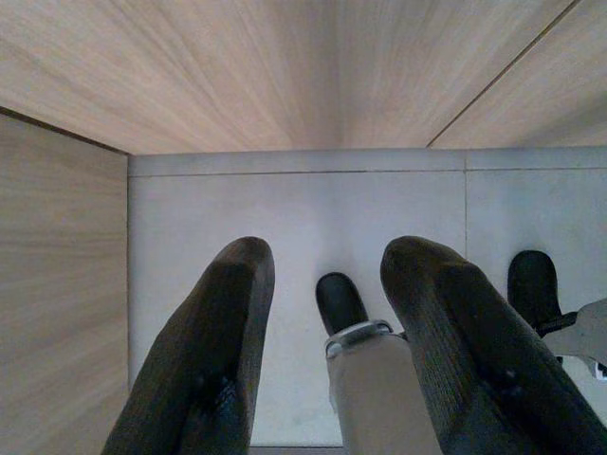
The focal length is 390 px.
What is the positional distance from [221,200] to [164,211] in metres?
0.104

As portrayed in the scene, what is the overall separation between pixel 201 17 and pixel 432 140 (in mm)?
412

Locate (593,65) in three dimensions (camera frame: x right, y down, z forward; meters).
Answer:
(0.220, -0.125, 0.295)

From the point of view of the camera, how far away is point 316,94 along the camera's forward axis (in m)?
0.367

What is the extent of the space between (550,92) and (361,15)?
0.754 ft

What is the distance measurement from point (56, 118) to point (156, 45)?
246 mm

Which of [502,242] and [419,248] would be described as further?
[502,242]

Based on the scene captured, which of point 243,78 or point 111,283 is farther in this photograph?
point 111,283

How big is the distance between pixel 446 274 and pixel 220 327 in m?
0.042

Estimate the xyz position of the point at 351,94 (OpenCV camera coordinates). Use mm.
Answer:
(43, -127, 367)

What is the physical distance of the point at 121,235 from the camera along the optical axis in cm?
65.1

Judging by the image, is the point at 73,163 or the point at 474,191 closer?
the point at 73,163

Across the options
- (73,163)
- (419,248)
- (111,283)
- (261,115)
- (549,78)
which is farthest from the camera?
(111,283)

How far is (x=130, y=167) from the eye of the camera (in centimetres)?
67.8

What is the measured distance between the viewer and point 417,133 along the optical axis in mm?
512

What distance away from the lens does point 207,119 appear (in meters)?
0.448

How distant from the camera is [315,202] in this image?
0.659 meters

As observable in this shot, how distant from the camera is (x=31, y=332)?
455 millimetres

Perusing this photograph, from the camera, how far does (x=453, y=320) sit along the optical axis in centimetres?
6.5

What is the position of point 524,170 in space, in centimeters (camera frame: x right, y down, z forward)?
(35.6, -9.5, 62.9)

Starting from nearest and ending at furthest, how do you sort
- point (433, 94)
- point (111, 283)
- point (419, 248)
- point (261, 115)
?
1. point (419, 248)
2. point (433, 94)
3. point (261, 115)
4. point (111, 283)

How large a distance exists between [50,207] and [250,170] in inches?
11.77

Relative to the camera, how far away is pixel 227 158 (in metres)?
0.670
